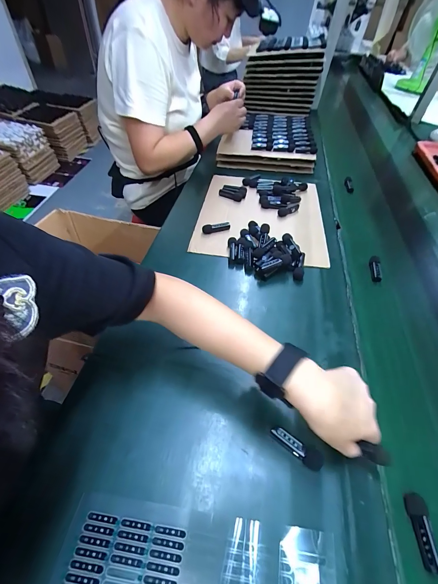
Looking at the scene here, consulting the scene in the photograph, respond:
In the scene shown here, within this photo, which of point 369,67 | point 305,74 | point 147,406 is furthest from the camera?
point 369,67

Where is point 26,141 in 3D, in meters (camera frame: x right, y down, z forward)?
(-1.559, -1.218, 2.145)

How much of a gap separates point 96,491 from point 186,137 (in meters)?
0.843

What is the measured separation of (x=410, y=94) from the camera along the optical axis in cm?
154.5

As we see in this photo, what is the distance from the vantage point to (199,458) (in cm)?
32.0

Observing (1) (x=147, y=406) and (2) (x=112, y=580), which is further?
(1) (x=147, y=406)

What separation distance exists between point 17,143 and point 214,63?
1.629 meters

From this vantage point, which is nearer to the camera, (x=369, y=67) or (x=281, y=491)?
(x=281, y=491)

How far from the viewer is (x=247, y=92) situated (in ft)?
4.034

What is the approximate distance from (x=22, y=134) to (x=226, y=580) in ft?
9.607

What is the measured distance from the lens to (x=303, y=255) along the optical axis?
537 mm

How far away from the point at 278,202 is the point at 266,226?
15.7 cm

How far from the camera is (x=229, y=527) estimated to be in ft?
0.914

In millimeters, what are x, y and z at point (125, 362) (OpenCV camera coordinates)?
(-137, 103, 391)

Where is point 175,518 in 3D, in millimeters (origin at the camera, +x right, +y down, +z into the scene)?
(-47, 241, 283)

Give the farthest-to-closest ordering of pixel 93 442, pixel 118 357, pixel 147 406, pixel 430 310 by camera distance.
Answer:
1. pixel 430 310
2. pixel 118 357
3. pixel 147 406
4. pixel 93 442

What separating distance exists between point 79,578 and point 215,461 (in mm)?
160

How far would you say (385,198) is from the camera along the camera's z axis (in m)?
1.436

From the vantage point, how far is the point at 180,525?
27.9 centimetres

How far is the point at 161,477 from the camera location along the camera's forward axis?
0.306 m

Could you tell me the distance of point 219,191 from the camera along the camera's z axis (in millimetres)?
713

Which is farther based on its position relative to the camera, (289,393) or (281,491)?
(281,491)

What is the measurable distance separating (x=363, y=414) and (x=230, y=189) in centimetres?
60.8
